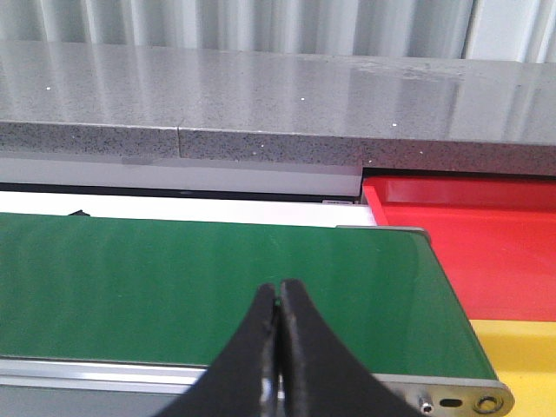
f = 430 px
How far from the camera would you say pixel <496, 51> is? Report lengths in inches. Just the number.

36.3

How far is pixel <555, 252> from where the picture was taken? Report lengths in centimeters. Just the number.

45.5

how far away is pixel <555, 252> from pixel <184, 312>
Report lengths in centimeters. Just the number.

39.9

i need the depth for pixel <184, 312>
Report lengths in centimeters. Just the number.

26.7

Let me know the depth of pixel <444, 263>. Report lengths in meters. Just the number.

0.434

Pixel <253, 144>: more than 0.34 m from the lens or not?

yes

